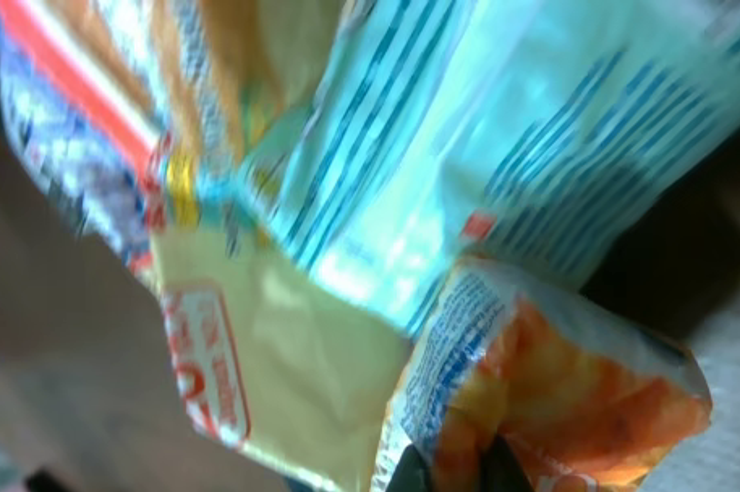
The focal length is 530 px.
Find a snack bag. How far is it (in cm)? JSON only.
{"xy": [533, 369], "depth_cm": 8.1}
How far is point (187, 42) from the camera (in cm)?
8.8
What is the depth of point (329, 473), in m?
0.111
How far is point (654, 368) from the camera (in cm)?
8.7
